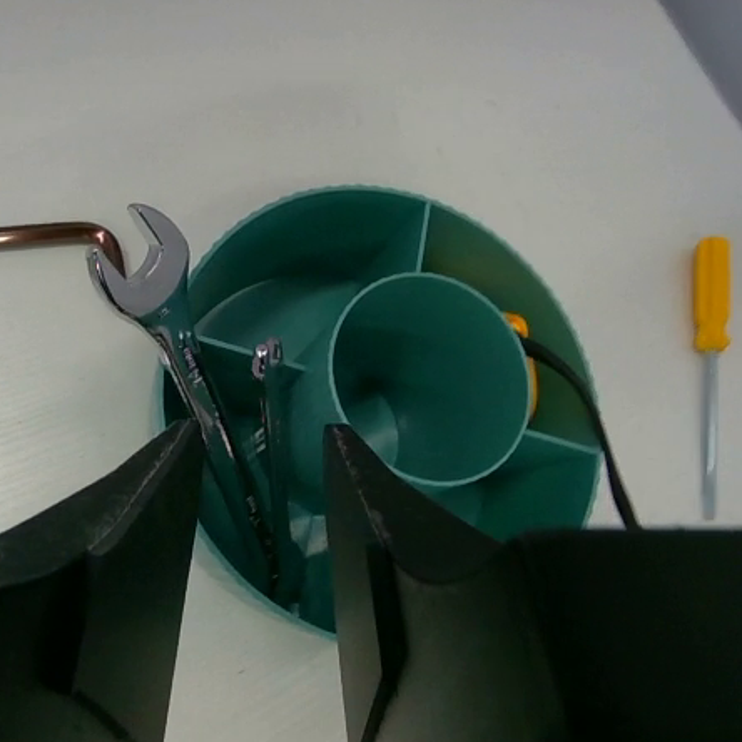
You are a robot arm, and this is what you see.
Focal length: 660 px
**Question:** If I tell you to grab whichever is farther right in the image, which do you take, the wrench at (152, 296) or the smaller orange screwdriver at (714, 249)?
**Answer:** the smaller orange screwdriver

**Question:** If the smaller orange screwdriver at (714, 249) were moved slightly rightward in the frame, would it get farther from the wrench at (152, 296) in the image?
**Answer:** yes

